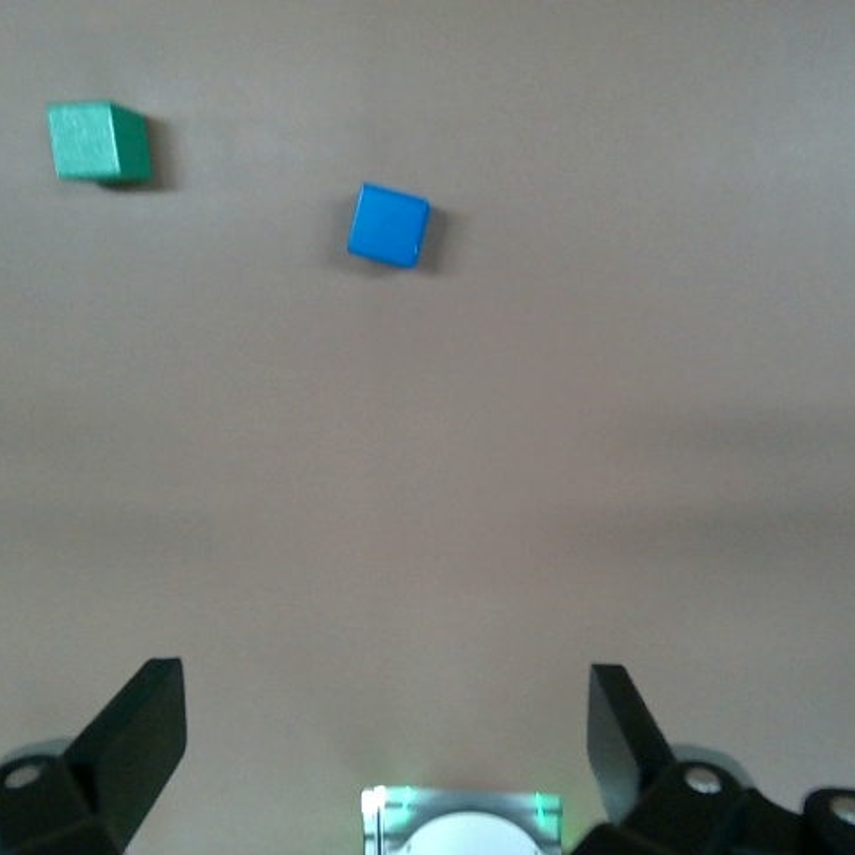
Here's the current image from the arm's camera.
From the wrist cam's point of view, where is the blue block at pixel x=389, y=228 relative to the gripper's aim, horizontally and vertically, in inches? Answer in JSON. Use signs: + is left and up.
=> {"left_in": 1, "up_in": 6}
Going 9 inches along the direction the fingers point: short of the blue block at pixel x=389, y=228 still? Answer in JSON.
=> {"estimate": true}
